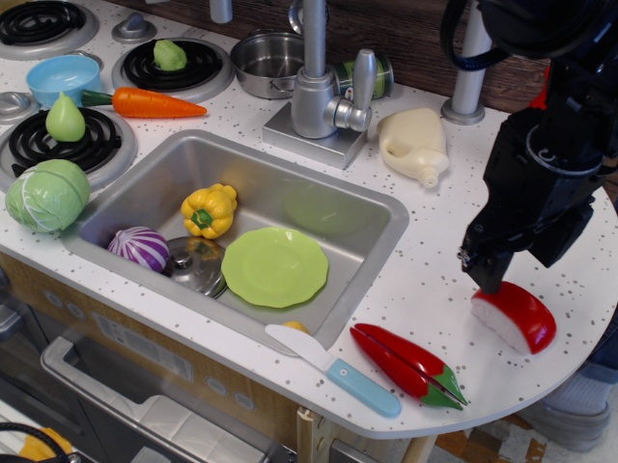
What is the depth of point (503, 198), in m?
0.348
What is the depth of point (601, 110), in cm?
27.8
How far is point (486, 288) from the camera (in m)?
0.370
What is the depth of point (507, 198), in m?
0.348
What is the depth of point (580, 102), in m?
0.281
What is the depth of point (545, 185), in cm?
31.8
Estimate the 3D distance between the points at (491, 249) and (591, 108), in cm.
9.7
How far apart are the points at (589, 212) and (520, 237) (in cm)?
4.7
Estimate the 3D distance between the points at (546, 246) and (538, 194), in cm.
8.2
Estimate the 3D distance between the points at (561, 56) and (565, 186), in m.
0.073
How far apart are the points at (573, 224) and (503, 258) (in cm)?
5.8
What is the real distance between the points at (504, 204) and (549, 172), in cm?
4.3
